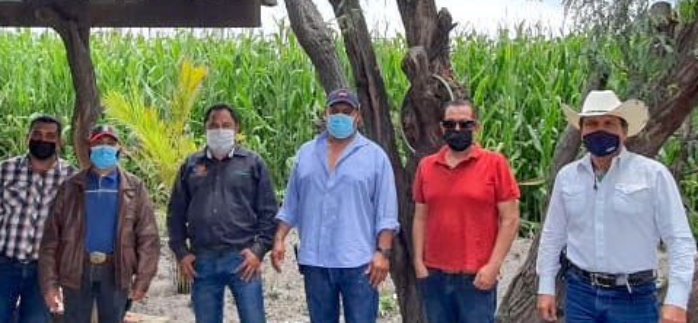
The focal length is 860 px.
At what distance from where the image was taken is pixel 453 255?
4.02 meters

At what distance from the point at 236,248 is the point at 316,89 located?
6.48 m

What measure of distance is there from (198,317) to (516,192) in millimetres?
1800

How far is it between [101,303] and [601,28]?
114 inches

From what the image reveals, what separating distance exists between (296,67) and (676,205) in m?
7.79

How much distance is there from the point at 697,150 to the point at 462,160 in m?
1.82

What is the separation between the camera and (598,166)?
12.2 feet

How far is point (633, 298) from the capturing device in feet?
11.5

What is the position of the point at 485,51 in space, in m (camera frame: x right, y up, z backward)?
(1.64, 1.33, -10.54)

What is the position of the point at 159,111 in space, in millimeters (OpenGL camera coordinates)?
(-2457, 646, -10956)

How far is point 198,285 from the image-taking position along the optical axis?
14.7 feet

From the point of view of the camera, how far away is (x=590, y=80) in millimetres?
4452

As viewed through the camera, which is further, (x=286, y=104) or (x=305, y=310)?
(x=286, y=104)

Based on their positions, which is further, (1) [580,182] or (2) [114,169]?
(2) [114,169]

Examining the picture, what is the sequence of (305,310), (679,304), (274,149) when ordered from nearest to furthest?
(679,304) < (305,310) < (274,149)

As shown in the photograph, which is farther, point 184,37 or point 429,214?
point 184,37

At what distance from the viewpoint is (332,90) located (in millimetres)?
5024

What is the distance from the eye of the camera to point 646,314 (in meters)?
3.51

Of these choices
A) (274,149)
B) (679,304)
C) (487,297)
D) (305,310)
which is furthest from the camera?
(274,149)

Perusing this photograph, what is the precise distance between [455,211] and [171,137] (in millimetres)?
4743

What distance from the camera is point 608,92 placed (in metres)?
3.77

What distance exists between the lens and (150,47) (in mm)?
12299

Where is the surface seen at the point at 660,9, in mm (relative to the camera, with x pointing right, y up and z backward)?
(1453, 712, -4121)
